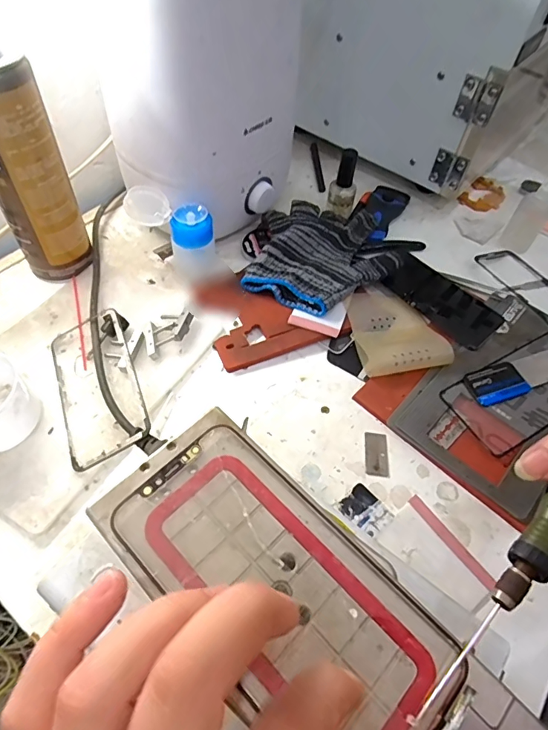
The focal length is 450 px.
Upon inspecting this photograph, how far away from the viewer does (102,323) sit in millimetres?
419

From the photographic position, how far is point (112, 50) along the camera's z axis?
377 mm

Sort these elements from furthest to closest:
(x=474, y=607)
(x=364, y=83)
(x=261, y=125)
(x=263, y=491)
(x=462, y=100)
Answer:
1. (x=364, y=83)
2. (x=462, y=100)
3. (x=261, y=125)
4. (x=474, y=607)
5. (x=263, y=491)

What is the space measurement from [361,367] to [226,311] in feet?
0.47

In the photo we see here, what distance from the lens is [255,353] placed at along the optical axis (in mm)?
426

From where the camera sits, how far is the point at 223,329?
1.460 feet

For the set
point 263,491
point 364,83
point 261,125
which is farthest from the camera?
point 364,83

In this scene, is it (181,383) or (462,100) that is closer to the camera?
(181,383)

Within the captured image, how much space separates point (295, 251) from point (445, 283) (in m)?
0.17

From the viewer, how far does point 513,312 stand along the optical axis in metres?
0.46

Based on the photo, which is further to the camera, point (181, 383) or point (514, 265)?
point (514, 265)

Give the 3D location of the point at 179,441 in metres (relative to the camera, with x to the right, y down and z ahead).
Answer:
(-0.045, 0.036, 0.214)

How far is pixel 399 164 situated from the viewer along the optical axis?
56.7 centimetres

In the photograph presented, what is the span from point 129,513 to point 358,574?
0.321 feet

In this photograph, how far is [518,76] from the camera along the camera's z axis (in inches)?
33.30

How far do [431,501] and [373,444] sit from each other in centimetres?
6.3

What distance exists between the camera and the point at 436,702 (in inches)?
6.29

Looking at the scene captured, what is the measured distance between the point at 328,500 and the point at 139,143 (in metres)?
0.36

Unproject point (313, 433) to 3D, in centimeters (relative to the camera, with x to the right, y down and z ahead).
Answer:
(3.4, 5.9, 38.9)

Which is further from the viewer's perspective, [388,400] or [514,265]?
[514,265]

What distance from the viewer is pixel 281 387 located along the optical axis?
0.41 metres

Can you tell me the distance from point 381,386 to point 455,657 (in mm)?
263

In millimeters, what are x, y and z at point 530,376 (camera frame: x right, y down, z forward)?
(235, 11, 416)
